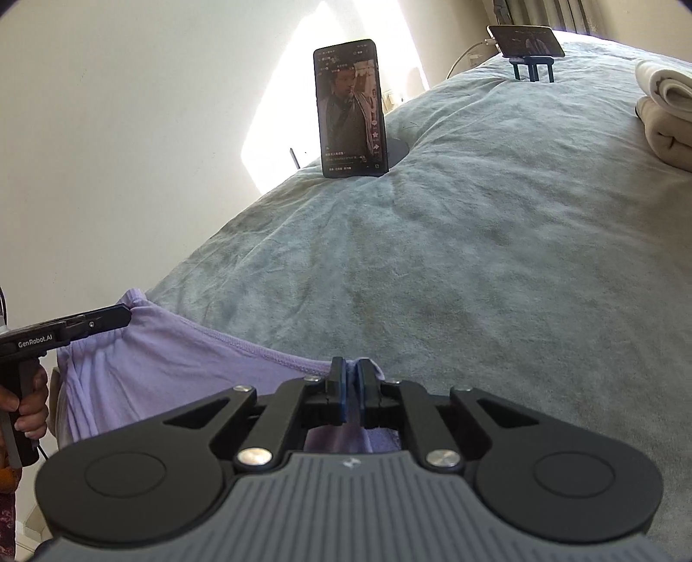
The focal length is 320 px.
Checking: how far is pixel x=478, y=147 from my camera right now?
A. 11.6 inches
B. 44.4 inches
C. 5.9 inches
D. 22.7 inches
A. 11.6 inches
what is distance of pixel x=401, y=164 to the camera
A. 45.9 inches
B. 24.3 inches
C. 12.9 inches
C. 12.9 inches
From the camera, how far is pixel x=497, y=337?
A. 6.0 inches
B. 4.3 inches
A. 6.0 inches
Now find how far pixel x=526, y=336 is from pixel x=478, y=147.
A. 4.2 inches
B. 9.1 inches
B. 9.1 inches
